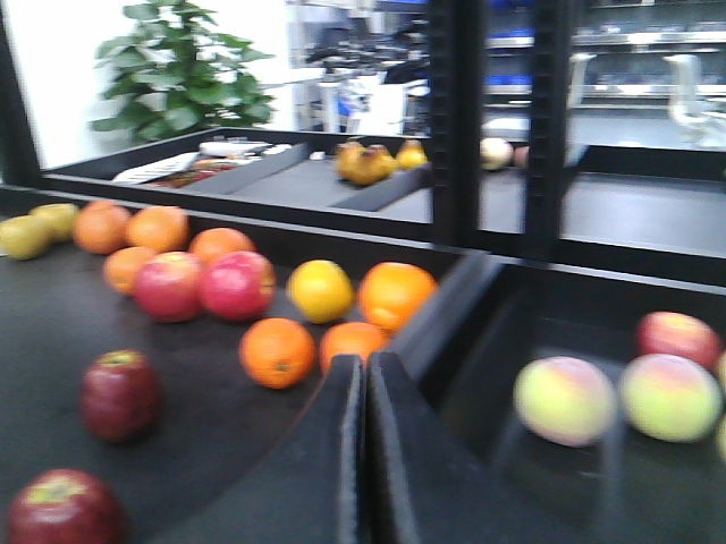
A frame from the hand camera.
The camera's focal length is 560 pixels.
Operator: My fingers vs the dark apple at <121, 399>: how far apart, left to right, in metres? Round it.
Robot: 0.21 metres to the left
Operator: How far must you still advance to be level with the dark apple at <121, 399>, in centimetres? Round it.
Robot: 32 centimetres
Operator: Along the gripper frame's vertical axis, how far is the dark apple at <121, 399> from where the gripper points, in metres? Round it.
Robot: 0.23 metres down
